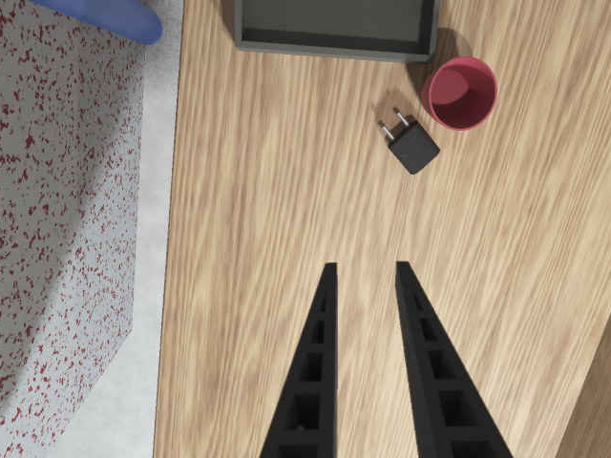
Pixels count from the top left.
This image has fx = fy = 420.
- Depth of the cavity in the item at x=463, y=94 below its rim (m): 0.042 m
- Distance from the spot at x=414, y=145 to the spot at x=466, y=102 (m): 0.067 m
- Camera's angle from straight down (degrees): 17 deg
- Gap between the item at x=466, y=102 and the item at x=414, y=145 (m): 0.012 m
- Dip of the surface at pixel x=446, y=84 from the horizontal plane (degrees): 0 deg
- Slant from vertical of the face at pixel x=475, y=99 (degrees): 10 deg
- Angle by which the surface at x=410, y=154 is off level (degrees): 2 deg
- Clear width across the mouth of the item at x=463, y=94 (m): 0.059 m
